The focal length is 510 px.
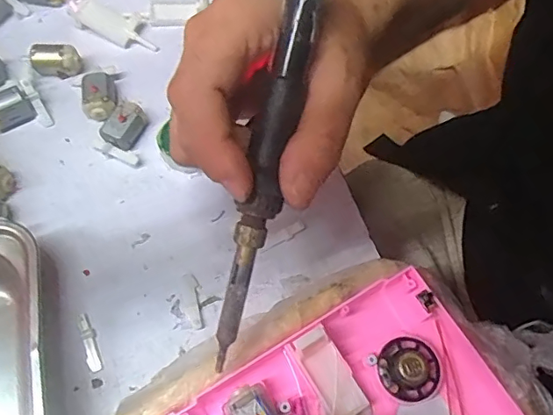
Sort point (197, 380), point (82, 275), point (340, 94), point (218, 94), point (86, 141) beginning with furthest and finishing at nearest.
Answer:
point (86, 141) > point (82, 275) > point (197, 380) > point (340, 94) > point (218, 94)

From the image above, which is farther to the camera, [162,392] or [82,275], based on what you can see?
[82,275]

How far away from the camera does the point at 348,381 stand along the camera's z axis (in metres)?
0.23

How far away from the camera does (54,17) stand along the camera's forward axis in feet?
1.15

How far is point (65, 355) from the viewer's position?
261mm

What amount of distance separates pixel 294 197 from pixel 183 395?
0.10 metres

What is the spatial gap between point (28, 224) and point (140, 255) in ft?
0.22

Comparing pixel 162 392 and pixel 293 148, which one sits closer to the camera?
pixel 293 148

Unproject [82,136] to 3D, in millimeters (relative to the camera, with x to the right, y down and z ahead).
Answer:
(-119, -44, 313)

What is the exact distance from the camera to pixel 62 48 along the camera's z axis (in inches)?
12.46

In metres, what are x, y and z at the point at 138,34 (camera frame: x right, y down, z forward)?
(-0.094, -0.118, 0.346)

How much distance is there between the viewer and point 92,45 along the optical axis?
0.34 m

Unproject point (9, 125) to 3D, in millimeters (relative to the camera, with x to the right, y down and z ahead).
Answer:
(-162, -50, 307)

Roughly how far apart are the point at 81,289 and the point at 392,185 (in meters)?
0.23

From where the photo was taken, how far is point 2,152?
30.7 cm

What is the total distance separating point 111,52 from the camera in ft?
1.12

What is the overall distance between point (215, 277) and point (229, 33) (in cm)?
14.4

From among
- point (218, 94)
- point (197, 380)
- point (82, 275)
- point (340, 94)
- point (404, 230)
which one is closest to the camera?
point (218, 94)

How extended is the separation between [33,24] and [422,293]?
309 millimetres

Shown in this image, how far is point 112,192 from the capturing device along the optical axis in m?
0.30

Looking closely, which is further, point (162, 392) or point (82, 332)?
point (82, 332)

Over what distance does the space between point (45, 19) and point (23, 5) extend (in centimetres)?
1.7

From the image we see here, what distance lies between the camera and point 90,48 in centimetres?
34.2
